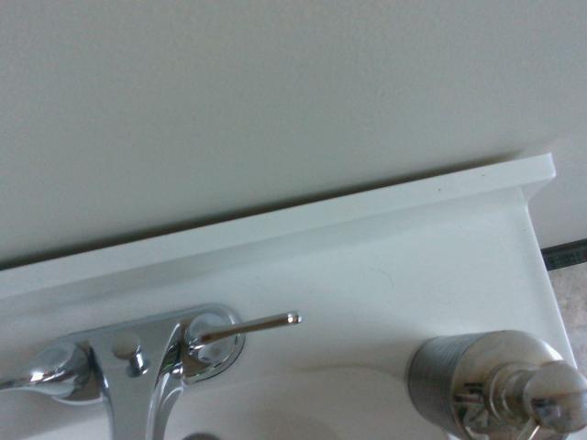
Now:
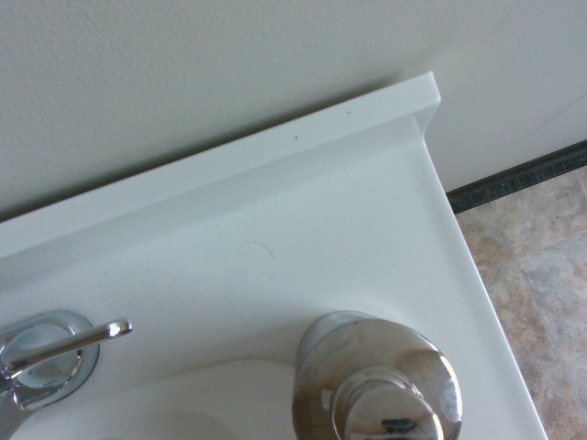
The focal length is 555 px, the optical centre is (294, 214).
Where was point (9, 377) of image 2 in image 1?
[194, 347]
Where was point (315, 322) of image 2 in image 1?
[423, 343]
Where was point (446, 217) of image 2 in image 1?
[539, 271]
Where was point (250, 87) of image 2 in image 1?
[419, 147]
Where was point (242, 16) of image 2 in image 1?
[447, 98]
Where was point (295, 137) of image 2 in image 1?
[435, 189]
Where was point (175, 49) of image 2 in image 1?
[393, 116]
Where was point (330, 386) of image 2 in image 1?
[483, 374]
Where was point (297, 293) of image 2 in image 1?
[410, 318]
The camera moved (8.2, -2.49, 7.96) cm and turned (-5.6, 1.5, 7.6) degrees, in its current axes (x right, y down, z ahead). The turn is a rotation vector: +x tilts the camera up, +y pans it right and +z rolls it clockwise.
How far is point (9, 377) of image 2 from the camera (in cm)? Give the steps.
Same point in image 1: (194, 347)
Lens distortion: small
Corrected for the turn = (194, 347) rotated by (5.6, -1.5, -7.6) degrees = (196, 304)
Parallax in x = 196 - 9 = 187 px
Pixels from centre = 196 - 294 = -98 px
Depth = (focal length * move right - pixels from centre * move ahead) / parallax = (555 * 8.2 - (-98) * 7.96) / 187 = (4551 - (-780.08)) / 187 = 5331.08 / 187 = 28.5 cm
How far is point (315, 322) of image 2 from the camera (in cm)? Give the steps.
Same point in image 1: (423, 343)
Lens distortion: small
Corrected for the turn = (423, 343) rotated by (5.6, -1.5, -7.6) degrees = (418, 270)
Parallax in x = 418 - 315 = 103 px
Pixels from centre = 418 - 294 = 124 px
Depth = (focal length * move right - pixels from centre * move ahead) / parallax = (555 * 8.2 - 124 * 7.96) / 103 = (4551 - 987.04) / 103 = 3563.96 / 103 = 34.6 cm
